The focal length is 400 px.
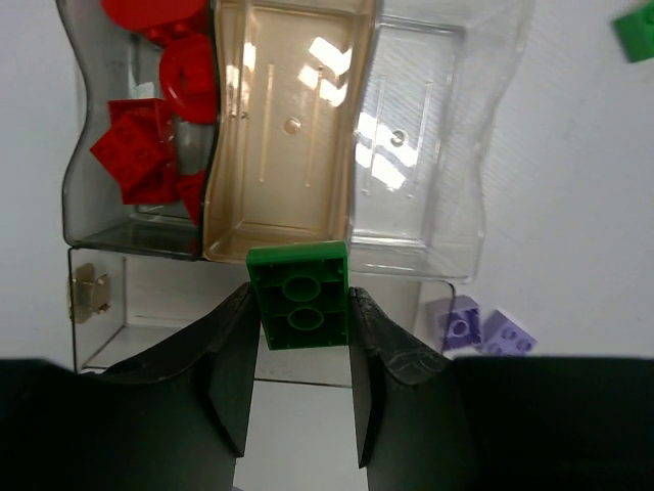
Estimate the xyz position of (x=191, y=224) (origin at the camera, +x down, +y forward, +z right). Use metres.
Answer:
(-0.017, 0.282, -0.090)

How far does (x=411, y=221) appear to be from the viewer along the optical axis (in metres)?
0.29

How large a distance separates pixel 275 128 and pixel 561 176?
0.21 m

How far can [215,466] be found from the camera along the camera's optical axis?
8.4 cm

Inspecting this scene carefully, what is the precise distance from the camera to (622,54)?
26.7 cm

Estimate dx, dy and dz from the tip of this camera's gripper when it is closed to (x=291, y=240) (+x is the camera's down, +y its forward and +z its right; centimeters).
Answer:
(-2.3, 13.5, -1.4)

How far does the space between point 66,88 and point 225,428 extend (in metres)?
0.27

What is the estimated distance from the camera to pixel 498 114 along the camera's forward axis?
0.27 m

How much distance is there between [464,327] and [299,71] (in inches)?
8.39

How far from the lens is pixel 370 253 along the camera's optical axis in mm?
296

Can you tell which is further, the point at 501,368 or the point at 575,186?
the point at 575,186

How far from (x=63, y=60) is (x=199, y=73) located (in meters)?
0.10

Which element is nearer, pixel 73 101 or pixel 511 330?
pixel 73 101

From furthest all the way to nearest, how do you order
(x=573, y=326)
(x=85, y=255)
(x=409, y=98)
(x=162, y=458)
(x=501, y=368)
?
(x=573, y=326) > (x=409, y=98) > (x=85, y=255) > (x=162, y=458) > (x=501, y=368)

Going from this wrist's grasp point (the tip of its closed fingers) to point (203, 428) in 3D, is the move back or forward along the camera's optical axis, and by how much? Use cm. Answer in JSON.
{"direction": "back", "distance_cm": 7.3}

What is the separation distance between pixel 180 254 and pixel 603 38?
0.30 m

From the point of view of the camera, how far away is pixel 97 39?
226 millimetres

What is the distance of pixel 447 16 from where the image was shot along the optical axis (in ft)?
0.84

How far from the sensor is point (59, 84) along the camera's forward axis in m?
0.26

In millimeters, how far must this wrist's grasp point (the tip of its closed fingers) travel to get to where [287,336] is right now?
18

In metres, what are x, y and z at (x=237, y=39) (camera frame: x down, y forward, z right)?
(-0.130, 0.247, -0.051)

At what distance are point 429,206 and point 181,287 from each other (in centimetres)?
19.2

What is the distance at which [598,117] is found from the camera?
0.28 m

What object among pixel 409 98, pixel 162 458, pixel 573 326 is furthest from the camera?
pixel 573 326

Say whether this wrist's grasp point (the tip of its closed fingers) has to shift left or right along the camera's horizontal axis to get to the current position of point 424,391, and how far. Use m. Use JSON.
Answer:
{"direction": "right", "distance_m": 0.016}

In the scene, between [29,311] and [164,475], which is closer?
[164,475]

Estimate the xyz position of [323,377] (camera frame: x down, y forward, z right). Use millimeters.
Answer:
(103, 320, 3)
